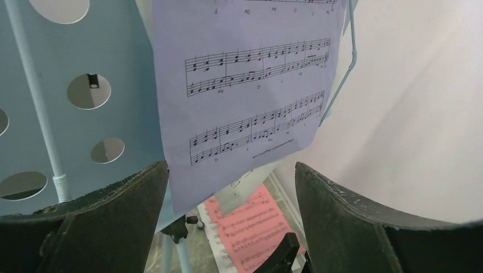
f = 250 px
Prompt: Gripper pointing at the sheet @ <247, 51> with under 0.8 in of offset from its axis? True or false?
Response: false

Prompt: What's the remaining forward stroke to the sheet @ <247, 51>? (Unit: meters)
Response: 0.063 m

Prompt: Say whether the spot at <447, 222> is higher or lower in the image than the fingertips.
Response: lower

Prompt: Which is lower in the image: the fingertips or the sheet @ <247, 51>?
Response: the fingertips

